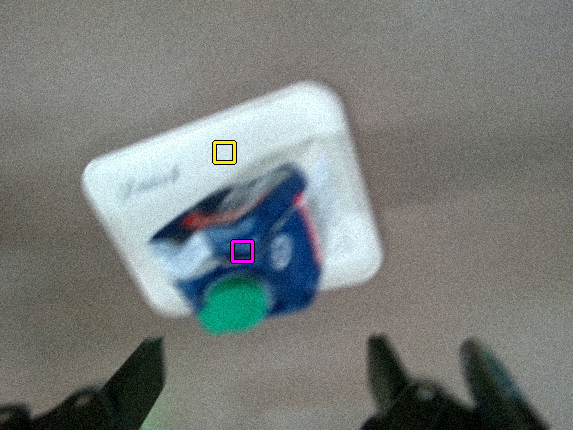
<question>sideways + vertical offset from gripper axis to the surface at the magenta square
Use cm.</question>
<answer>0.9 cm left and 4.6 cm up</answer>
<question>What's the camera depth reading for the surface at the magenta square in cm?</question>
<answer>15.0 cm</answer>
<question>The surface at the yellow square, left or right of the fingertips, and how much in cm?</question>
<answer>5.3 cm left</answer>
